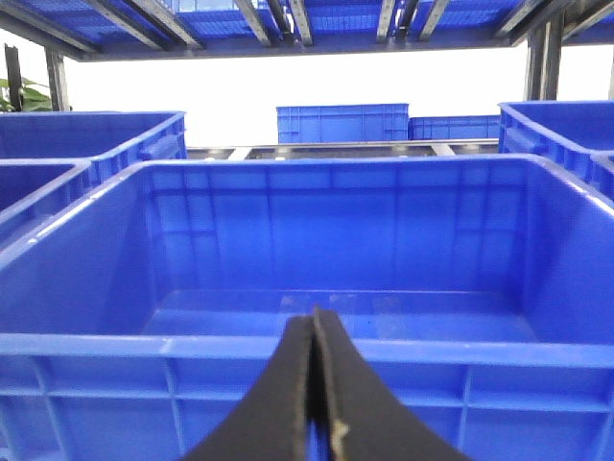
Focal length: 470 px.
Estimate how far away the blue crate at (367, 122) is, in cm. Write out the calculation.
Physical span ≈ 42.2 cm
Opposite edges: (278, 125), (408, 121)
Span in pixels = sqrt((408 - 278)^2 + (125 - 121)^2) = 130 px
Depth = focal length * physical span / span in pixels = 470 * 42.2 / 130 = 152.6 cm
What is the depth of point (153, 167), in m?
0.517
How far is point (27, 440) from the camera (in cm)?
24.9
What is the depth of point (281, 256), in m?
0.546
